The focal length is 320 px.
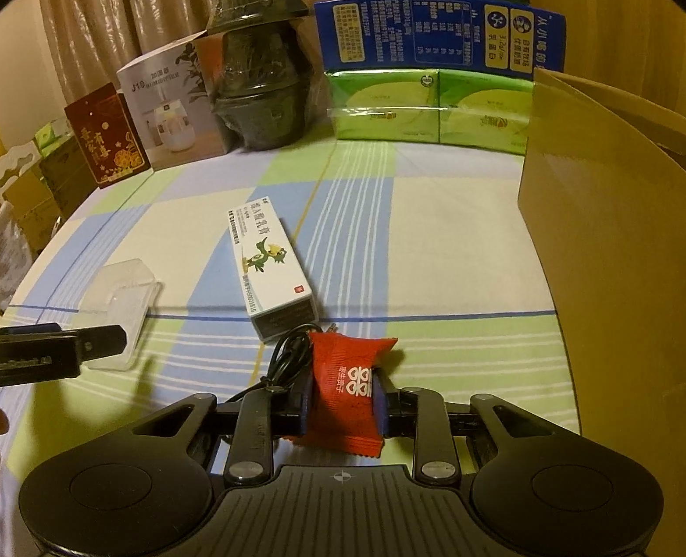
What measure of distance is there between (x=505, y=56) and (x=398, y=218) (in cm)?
22.7

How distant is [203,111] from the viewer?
361 mm

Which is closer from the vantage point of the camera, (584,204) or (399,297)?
(584,204)

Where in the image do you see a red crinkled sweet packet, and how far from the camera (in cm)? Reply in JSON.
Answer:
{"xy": [349, 386], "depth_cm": 12.7}

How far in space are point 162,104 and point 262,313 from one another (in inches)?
14.34

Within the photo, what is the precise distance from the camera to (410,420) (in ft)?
0.29

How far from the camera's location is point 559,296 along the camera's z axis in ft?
0.56

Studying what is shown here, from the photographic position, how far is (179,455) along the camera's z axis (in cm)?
5.5

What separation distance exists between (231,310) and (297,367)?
0.254 feet

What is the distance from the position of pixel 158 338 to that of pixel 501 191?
0.31m

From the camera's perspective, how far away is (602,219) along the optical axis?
4.55 inches

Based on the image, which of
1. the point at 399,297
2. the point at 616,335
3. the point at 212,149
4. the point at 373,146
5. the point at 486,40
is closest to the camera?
the point at 616,335

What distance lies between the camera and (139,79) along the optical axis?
0.32 m

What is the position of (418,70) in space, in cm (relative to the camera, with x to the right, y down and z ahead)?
(8.1, -22.6, 29.8)

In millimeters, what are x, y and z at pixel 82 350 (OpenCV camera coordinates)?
(-131, 34, 123)

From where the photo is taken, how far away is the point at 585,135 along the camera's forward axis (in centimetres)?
12.0

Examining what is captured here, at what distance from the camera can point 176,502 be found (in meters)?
0.04

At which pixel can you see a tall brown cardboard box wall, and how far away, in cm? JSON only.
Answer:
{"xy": [605, 239], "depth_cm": 11.4}

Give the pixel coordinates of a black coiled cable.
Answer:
(290, 355)

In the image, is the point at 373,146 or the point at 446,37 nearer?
the point at 446,37
